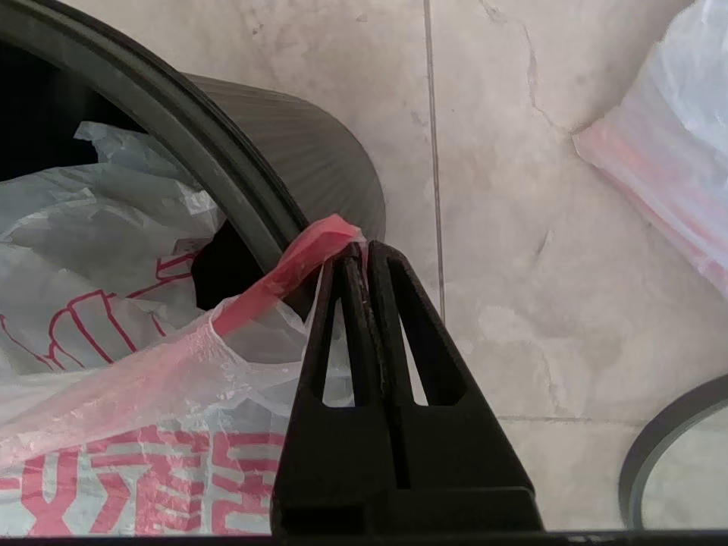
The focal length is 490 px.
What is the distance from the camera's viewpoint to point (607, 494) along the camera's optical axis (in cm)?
44.5

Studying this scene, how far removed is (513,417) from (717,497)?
0.18 m

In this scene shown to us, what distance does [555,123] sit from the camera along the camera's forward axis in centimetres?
35.2

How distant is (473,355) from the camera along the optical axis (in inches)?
16.53

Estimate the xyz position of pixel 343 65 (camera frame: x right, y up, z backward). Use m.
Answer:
(-0.015, 0.149, -0.353)

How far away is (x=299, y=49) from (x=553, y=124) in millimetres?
189

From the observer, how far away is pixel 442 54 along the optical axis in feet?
1.14

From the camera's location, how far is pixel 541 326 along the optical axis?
0.40 meters

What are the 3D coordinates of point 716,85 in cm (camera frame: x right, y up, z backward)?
(18.1, 9.7, -26.4)

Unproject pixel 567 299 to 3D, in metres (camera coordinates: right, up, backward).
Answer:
(0.157, -0.021, -0.392)

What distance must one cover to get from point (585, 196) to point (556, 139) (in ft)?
0.15

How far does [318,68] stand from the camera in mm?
356

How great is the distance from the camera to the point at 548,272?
1.269ft

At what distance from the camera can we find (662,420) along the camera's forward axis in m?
0.41

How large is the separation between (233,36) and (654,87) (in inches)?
11.00

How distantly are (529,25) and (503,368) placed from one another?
0.26m

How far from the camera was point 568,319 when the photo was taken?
0.40 meters

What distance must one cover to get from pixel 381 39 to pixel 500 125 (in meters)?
0.10
